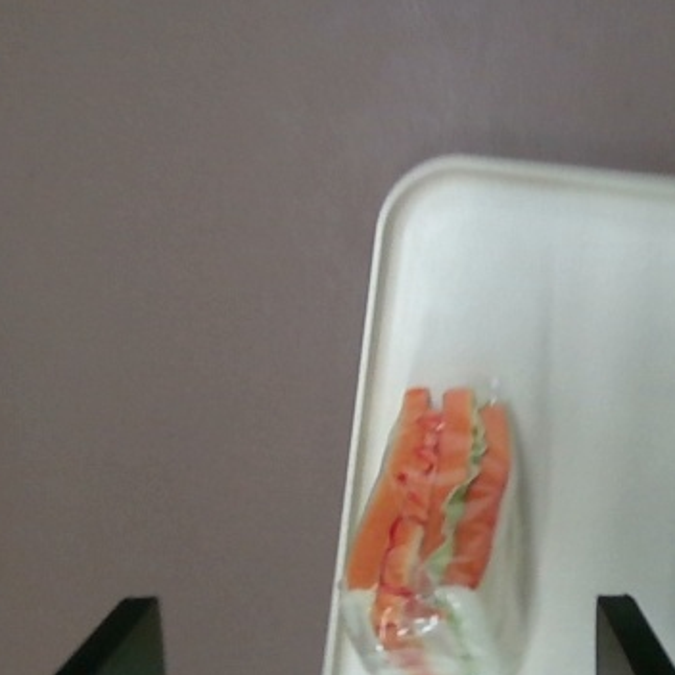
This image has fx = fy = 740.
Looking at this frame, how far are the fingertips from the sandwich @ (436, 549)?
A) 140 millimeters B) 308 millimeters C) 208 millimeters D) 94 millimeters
A) 140 millimeters
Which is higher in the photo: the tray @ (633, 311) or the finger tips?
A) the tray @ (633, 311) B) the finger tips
A) the tray @ (633, 311)
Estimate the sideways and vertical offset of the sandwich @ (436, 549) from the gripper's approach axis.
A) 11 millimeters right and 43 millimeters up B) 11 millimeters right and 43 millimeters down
B) 11 millimeters right and 43 millimeters down
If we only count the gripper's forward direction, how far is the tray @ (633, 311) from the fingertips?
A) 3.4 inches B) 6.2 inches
B) 6.2 inches
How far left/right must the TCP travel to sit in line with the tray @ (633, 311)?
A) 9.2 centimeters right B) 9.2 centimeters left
A) 9.2 centimeters right
